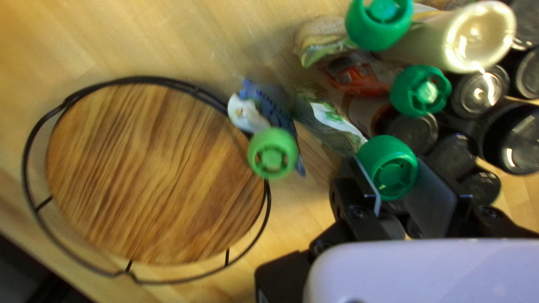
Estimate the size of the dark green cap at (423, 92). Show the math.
Real span ≈ 3.3 cm
Opposite edges: (395, 80), (445, 102)
Apparent span = √((445 − 395)² + (102 − 80)²) = 55 px
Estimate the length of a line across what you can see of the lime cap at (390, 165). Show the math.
Real span ≈ 3.3 cm
Opposite edges: (373, 137), (407, 192)
Apparent span = √((407 − 373)² + (192 − 137)²) = 65 px
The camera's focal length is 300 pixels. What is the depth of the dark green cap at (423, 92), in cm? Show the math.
Depth = focal length × real span ÷ apparent span = 300 × 3.3 ÷ 55 = 18.0 cm
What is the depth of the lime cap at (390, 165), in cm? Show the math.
Depth = focal length × real span ÷ apparent span = 300 × 3.3 ÷ 65 = 15.2 cm
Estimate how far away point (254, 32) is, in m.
0.287
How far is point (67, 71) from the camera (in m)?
0.289
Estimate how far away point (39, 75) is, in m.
0.288
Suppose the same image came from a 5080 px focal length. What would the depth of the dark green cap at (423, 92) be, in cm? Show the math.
Depth = focal length × real span ÷ apparent span = 5080 × 3.3 ÷ 55 = 304.8 cm
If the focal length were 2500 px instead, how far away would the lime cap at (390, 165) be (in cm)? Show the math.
Depth = focal length × real span ÷ apparent span = 2500 × 3.3 ÷ 65 = 126.9 cm
